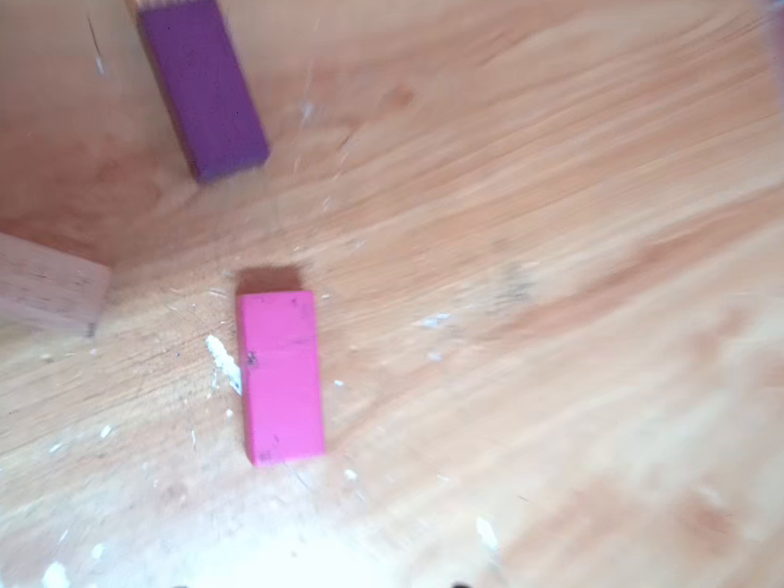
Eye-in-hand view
**Give me the width of the pink block, please. Use mm.**
~31 mm

**How long is the pink block? Use mm.**
~64 mm

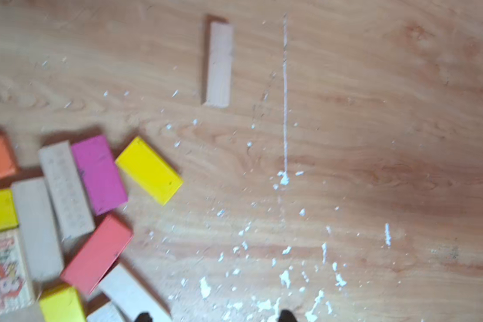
**Give me the width of the short yellow bar at pixel (150, 171), please. Use mm.**
~31 mm

**How long is the short yellow bar at pixel (150, 171)? Use mm.**
~60 mm

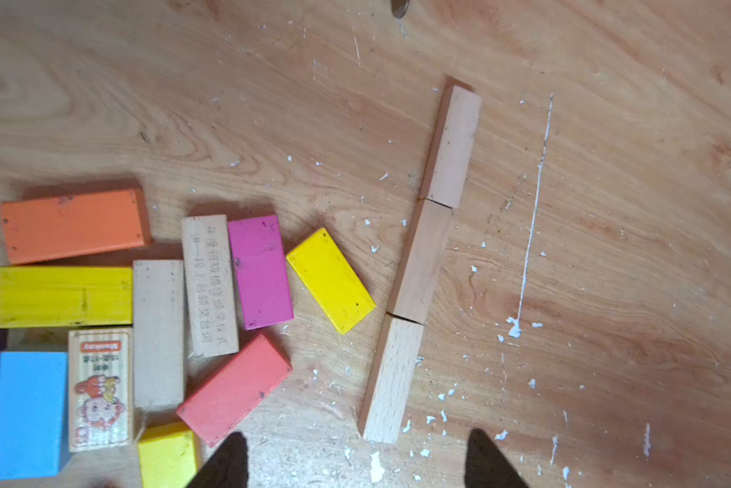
**Give me the width of the yellow block, please. Use mm.**
~29 mm

**How long is the yellow block? Use mm.**
~59 mm

